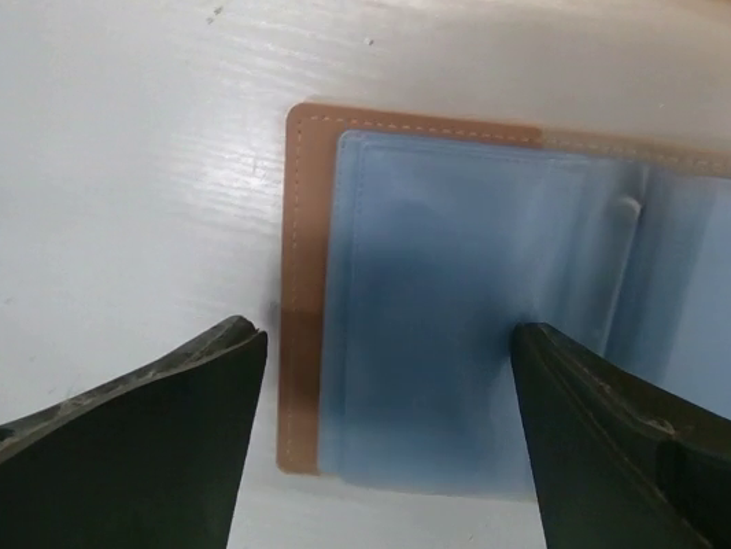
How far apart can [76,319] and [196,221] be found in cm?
5.0

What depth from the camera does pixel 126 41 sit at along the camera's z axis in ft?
0.463

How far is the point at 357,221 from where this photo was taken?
0.482ft

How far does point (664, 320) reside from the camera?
14.3cm

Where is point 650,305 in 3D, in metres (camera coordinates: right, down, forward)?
(0.071, 0.008, 0.142)

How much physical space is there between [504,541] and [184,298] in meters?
0.118

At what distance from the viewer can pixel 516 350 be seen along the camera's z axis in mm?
146

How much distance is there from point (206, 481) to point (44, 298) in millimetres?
93

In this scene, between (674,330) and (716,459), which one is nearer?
(716,459)

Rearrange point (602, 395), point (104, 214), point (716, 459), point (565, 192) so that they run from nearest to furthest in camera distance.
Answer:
point (716, 459) → point (602, 395) → point (565, 192) → point (104, 214)

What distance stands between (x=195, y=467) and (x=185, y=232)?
0.071m

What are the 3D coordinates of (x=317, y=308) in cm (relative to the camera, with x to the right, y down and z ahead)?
(-1.2, 0.9, 15.8)

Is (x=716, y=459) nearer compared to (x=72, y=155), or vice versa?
(x=716, y=459)

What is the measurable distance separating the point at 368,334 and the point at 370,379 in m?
0.014

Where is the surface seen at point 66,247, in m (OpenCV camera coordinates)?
(-0.081, -0.007, 0.164)

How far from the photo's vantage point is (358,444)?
171 mm

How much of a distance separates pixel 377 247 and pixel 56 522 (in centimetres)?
9.8

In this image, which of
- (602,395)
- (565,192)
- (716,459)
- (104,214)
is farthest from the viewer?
(104,214)

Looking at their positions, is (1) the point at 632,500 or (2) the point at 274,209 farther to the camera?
(2) the point at 274,209

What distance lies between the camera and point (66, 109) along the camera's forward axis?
15.0cm

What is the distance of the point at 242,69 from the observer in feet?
0.456

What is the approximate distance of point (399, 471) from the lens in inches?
6.80

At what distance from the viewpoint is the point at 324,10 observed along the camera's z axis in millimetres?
131
